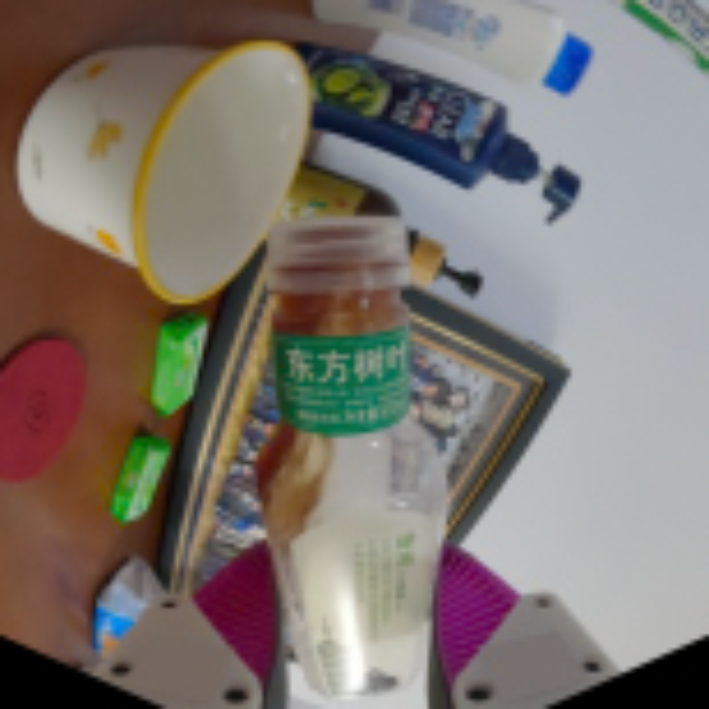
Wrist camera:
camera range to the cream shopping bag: No cream shopping bag visible.
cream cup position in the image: column 154, row 158
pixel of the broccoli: No broccoli in view.
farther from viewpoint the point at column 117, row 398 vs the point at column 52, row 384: The point at column 117, row 398.
